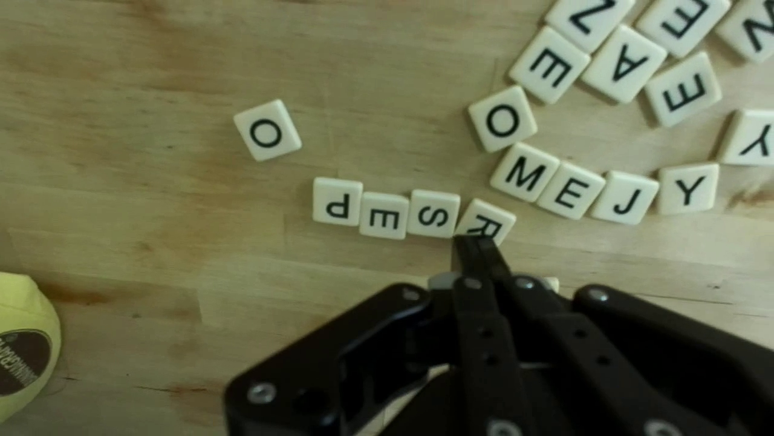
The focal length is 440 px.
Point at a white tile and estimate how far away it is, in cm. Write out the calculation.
Position in the image: (552, 62)
Endpoints: (525, 49), (572, 83)
Apparent size = √((572 − 525)² + (83 − 49)²) = 58 px
Real size ≈ 1.9 cm
Depth = focal length × real size ÷ apparent size = 440 × 1.9 ÷ 58 = 14.4 cm
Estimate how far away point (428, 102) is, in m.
0.153
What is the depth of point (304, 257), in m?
0.193
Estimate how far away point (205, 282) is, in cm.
20.4
